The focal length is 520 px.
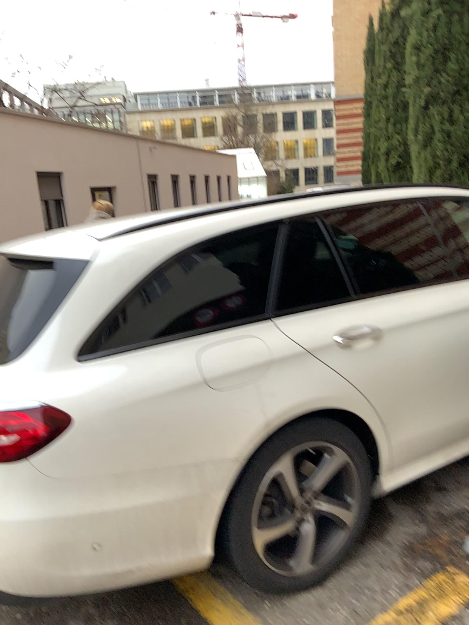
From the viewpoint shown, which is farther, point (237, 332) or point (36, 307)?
point (237, 332)

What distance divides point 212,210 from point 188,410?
2.50ft

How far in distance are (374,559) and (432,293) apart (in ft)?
3.66

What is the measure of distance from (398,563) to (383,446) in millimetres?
447

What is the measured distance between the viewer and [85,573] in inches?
61.4

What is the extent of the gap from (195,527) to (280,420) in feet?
1.45

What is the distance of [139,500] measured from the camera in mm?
1568

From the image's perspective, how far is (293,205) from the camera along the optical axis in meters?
2.13

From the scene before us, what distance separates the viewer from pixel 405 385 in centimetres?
208

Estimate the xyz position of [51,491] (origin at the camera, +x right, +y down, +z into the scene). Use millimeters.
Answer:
(-520, 529, 1482)

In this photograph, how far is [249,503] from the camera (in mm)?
1758

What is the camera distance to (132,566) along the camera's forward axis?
5.29 feet

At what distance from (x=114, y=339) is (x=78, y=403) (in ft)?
0.80

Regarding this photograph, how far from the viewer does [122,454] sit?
1546 mm

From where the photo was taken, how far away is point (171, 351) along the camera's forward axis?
1.69m

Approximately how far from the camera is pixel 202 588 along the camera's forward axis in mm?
1979

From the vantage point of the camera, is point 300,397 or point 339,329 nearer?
point 300,397

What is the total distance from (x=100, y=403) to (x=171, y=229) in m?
0.69

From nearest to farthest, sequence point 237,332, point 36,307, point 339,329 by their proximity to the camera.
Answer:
1. point 36,307
2. point 237,332
3. point 339,329

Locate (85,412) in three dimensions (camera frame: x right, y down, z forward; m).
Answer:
(-0.43, 0.31, 1.52)

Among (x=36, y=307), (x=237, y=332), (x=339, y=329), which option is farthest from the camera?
(x=339, y=329)

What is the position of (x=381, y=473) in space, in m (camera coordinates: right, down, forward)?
(0.60, 0.68, 2.11)
